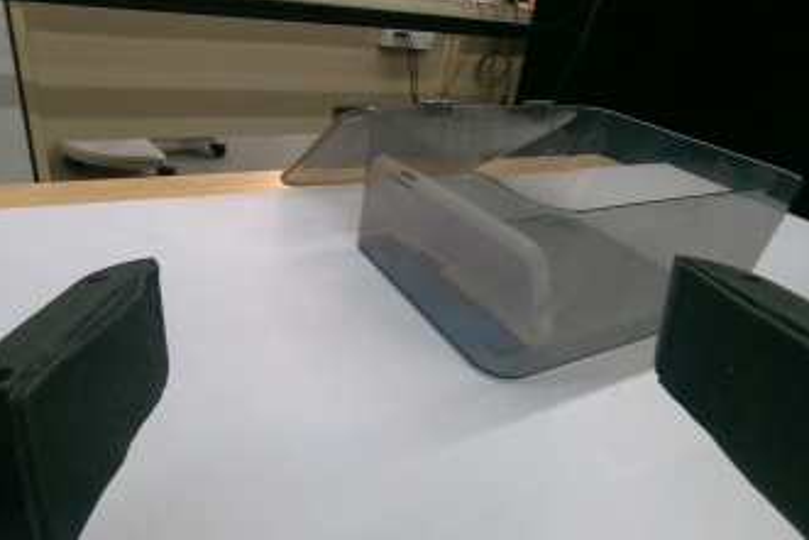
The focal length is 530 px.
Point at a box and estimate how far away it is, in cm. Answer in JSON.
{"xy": [582, 182], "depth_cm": 46.5}
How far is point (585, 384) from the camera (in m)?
0.277
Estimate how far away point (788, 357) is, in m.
0.069
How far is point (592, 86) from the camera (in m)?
1.488
